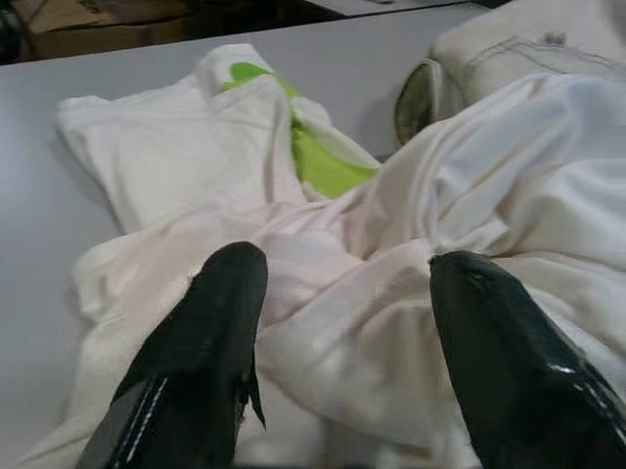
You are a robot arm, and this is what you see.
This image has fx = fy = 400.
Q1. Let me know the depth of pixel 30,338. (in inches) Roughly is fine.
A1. I'd say 7 inches.

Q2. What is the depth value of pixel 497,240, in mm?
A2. The depth is 134 millimeters.

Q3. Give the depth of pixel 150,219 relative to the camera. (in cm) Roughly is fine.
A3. Maybe 24 centimeters.

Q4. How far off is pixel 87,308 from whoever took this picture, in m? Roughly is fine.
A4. It's about 0.20 meters away.

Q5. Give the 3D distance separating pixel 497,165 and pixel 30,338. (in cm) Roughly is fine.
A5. I'd say 22 centimeters.

